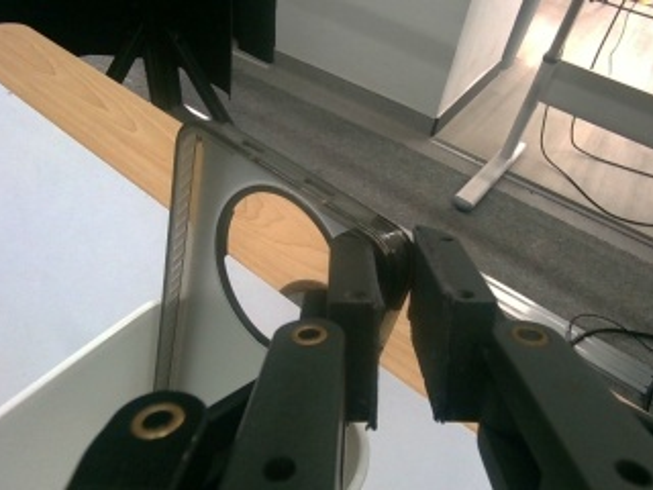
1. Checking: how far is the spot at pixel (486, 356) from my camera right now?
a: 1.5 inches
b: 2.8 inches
b: 2.8 inches
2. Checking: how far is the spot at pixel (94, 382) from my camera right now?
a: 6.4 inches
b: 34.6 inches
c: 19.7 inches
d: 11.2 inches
a: 6.4 inches
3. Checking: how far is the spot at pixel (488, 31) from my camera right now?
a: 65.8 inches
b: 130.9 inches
a: 65.8 inches
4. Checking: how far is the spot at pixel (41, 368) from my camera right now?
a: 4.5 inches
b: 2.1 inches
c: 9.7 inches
c: 9.7 inches
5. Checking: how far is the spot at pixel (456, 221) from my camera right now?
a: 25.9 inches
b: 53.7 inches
b: 53.7 inches
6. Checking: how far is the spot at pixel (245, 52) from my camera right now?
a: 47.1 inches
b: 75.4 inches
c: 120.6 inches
b: 75.4 inches
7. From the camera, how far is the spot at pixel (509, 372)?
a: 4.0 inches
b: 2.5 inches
b: 2.5 inches
